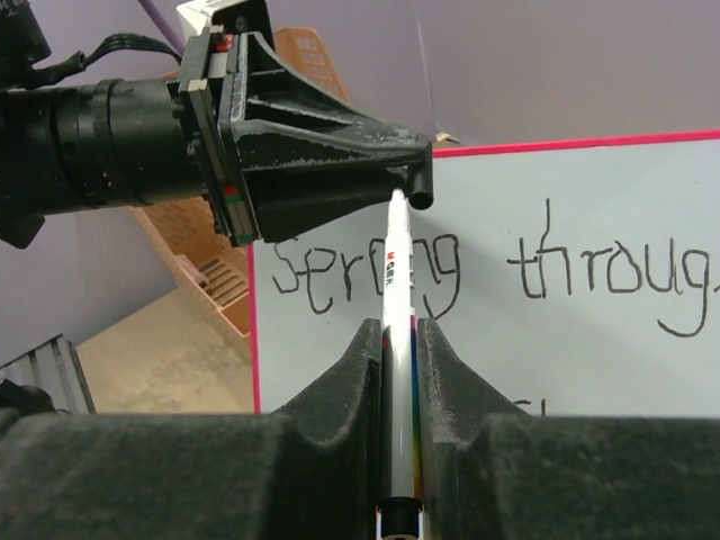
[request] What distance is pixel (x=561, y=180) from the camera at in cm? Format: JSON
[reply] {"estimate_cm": 30.6}
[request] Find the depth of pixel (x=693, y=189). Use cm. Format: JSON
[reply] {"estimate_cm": 27.8}
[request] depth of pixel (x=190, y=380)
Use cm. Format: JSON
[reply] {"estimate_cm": 60.8}
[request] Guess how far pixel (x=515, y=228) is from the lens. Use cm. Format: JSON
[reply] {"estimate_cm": 31.9}
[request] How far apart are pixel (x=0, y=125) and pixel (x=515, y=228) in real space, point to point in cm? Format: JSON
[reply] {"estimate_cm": 27.4}
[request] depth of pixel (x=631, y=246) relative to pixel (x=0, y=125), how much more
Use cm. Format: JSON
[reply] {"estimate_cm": 7.9}
